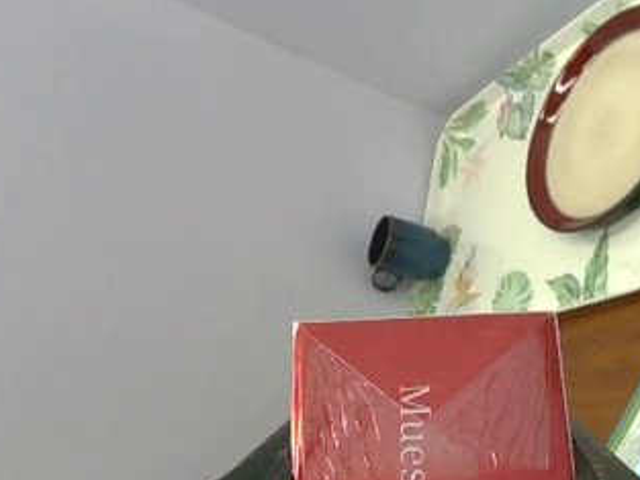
1. From where this photo was taken, how far away is point 399,464, in cm?
11.2 centimeters
2. From where this photo was taken, how far away is point 68,444, in cm?
78.0 centimeters
3. From where this photo was taken, how far away is point 551,476, in cm?
10.8 centimeters
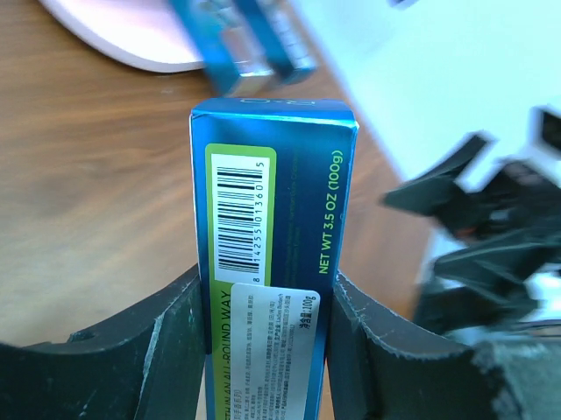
4. From where this photo was taken, how far away is point 375,365, in cm?
6.2 centimeters
5. From where this photo was taken, how far away is point 18,340, in cm?
20.5 centimeters
6. From where this photo was taken, how far away is point 239,230, in cm?
11.0 centimeters
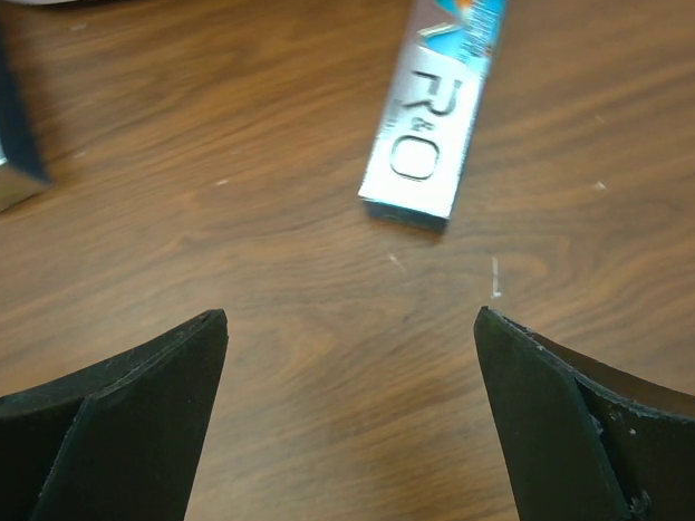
7. From where this photo was taken, how far away is point 314,39, in cm?
29.2 centimeters
8. From where this photo was taken, how far away is point 321,116, in cm?
28.3 centimeters
9. From where this photo was taken, how far away is point 270,373, in cm?
26.1 centimeters
